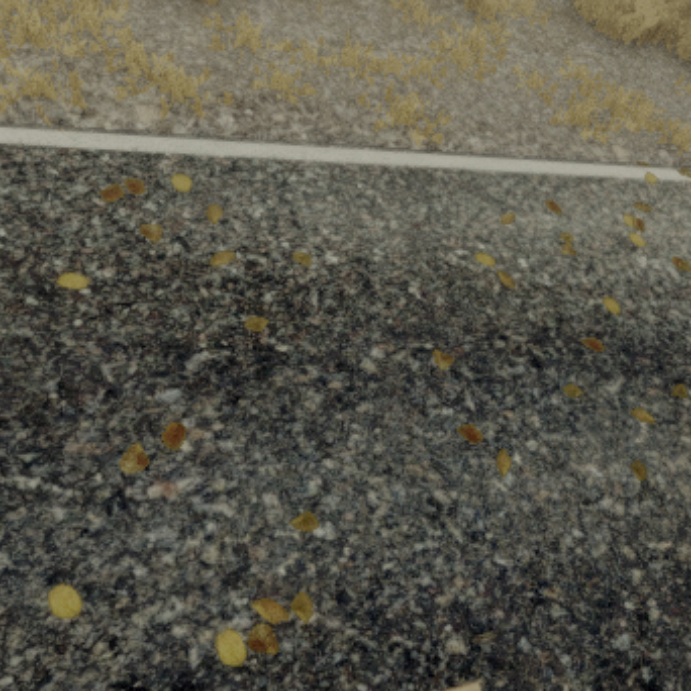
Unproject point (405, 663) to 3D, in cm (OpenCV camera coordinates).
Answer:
(27, 142, 276)

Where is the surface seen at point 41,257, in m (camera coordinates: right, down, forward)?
(-1.60, -0.45, 3.70)

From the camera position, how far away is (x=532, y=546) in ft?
10.5

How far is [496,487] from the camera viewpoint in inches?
132

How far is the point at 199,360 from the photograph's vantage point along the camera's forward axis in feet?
11.4

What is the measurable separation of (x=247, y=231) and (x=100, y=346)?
1.17 metres

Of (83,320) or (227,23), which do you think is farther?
(227,23)

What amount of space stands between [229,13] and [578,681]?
219 inches

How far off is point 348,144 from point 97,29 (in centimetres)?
200

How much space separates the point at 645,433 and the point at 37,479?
327cm

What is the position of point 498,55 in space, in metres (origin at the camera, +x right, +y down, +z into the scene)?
(1.48, -2.72, 6.23)

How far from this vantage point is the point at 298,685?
265cm

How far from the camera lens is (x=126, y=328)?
3.53m

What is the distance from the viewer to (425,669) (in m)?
2.76

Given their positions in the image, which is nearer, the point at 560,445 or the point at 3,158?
the point at 560,445

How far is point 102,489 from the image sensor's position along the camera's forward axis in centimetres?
299

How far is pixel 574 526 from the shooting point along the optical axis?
330 centimetres

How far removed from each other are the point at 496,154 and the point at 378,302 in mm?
2137

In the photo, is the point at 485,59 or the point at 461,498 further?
the point at 485,59

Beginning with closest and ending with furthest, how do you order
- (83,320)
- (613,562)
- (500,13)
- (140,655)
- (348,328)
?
(140,655) → (613,562) → (83,320) → (348,328) → (500,13)

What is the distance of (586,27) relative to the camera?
7038 mm

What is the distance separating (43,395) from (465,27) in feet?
17.4

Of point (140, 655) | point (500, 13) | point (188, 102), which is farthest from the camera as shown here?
point (500, 13)
